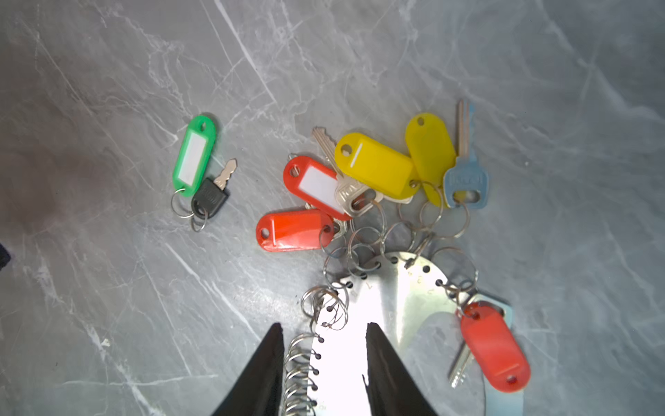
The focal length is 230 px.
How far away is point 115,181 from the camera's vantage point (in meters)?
0.161

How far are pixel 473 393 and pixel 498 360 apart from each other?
26 millimetres

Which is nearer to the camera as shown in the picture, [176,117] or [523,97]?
[523,97]

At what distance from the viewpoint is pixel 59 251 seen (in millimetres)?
174

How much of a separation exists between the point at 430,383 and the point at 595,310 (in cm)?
9.2

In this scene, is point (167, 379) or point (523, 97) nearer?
point (523, 97)

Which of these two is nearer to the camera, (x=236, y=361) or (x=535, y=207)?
(x=535, y=207)

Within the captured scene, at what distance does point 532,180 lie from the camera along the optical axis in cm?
12.0

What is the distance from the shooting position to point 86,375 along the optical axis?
17.8cm

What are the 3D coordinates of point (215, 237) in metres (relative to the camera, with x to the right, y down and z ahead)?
(-0.071, 0.022, 0.152)

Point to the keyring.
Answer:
[406, 288]

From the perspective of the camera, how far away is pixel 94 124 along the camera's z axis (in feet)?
0.528

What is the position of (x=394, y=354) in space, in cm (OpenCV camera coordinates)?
(2.2, 4.6, 7.5)

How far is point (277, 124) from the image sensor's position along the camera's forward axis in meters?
0.140

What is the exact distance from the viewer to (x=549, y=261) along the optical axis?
121 mm

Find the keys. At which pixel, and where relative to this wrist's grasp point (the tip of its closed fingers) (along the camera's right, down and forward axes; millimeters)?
(374, 169), offset (28, -66, 32)

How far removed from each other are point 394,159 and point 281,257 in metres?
0.086

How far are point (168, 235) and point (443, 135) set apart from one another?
0.179 metres

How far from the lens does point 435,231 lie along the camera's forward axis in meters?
0.130
